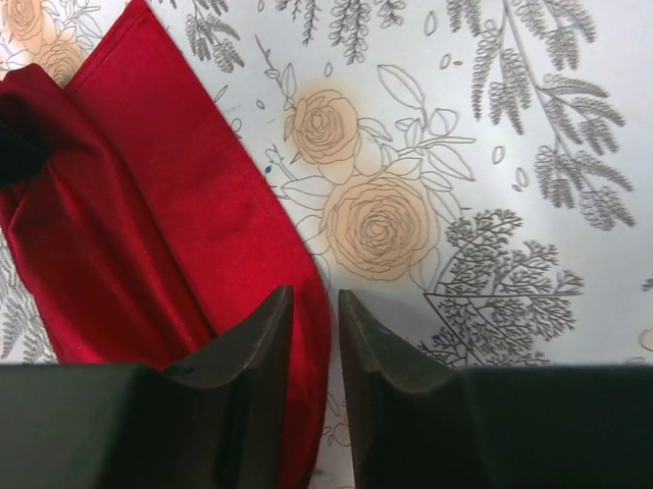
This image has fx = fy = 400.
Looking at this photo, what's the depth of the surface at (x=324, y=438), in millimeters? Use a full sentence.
The surface at (x=324, y=438) lies at roughly 161mm from the camera.
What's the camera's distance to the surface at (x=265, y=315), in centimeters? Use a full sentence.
The surface at (x=265, y=315) lies at roughly 11.0cm from the camera.
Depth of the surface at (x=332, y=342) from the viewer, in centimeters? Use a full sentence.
Relative to the camera, the surface at (x=332, y=342) sits at a depth of 9.1cm.
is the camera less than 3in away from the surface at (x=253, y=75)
no
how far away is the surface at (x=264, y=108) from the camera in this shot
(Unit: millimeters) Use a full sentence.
Along the camera's viewing axis, the surface at (x=264, y=108) is 154mm out.
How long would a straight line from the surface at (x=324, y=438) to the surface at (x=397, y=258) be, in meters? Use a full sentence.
The surface at (x=324, y=438) and the surface at (x=397, y=258) are 0.080m apart.
